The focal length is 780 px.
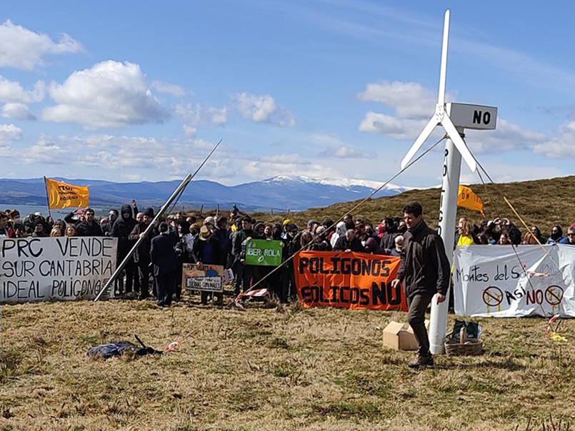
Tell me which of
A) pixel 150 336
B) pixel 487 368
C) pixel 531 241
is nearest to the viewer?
pixel 487 368

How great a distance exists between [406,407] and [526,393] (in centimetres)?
177

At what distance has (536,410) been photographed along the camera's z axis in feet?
29.6

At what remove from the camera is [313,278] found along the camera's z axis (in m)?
18.2

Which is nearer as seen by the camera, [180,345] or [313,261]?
[180,345]

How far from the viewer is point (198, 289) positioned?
18029 mm

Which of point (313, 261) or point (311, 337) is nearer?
point (311, 337)

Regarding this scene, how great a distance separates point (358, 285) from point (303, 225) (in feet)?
87.8

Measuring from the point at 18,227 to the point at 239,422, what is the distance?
14.2 metres

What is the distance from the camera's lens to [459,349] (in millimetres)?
12302

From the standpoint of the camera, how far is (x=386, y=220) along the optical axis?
65.8 ft

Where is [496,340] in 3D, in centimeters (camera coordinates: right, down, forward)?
(371, 223, 1375)

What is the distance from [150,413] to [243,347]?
4062mm

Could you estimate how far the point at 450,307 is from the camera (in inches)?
694

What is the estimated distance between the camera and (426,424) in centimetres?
846

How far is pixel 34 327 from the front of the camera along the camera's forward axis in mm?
14519

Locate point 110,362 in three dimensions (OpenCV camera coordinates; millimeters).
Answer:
(-2555, 2123, 11389)

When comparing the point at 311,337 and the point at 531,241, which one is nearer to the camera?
the point at 311,337

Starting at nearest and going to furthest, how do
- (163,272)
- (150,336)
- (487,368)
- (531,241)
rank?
(487,368) → (150,336) → (163,272) → (531,241)

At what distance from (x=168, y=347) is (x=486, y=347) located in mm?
5293

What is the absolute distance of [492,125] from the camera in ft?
39.5

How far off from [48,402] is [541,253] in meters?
11.8

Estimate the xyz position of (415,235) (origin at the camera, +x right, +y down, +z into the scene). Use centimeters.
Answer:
(189, 29, 1149)
